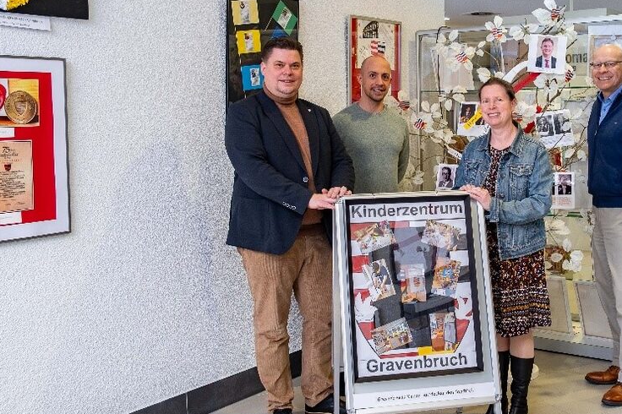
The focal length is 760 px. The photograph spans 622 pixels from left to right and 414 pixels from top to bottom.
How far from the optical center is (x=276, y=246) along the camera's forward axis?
3.02 metres

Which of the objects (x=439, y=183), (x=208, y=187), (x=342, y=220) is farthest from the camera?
(x=439, y=183)

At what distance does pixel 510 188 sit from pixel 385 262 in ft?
1.88

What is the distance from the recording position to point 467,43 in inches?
165

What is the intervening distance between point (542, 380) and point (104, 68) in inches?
98.9

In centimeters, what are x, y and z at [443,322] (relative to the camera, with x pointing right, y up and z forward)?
(50, -43, 285)

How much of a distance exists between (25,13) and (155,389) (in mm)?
1569

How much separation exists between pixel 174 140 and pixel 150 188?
0.24m

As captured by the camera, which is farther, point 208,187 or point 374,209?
point 208,187

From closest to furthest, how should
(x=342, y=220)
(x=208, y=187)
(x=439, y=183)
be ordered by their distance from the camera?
(x=342, y=220)
(x=208, y=187)
(x=439, y=183)

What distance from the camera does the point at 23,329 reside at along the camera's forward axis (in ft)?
9.11

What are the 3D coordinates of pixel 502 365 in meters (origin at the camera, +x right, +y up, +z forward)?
(0.79, -0.65, 3.12)

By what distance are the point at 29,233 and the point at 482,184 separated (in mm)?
1690

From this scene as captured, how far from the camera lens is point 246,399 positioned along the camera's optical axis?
3.61 meters

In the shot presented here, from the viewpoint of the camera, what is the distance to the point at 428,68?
4391 mm

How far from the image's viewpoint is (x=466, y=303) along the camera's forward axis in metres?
2.87

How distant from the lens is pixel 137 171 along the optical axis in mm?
3095

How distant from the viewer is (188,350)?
336cm

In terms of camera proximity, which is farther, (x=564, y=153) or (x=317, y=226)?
(x=564, y=153)

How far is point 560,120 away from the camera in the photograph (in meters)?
3.77

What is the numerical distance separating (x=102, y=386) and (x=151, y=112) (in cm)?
109

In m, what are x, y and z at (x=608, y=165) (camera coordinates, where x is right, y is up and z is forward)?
(1.35, 0.19, 3.35)

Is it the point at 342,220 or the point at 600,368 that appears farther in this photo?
the point at 600,368
